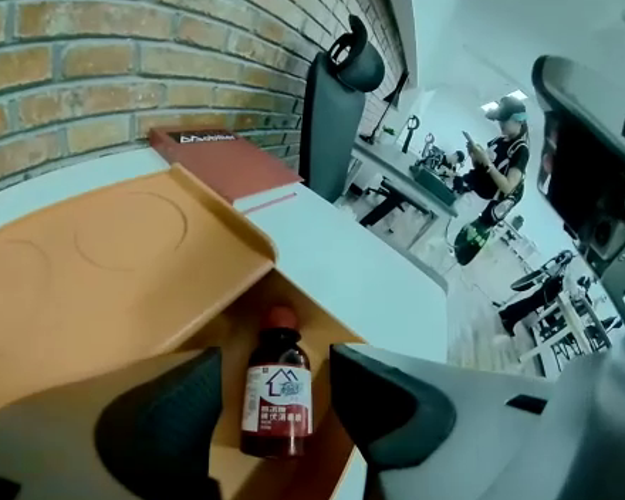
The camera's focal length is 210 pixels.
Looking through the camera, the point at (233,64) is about 0.337 metres away.
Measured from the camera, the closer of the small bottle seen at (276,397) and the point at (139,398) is the point at (139,398).
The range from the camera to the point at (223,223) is 0.153 metres.
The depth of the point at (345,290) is 0.277 metres.
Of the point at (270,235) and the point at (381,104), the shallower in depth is the point at (270,235).
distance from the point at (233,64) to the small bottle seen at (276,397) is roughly 0.541 metres
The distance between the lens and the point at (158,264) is 0.108 metres.
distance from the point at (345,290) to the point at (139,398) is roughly 0.254 metres
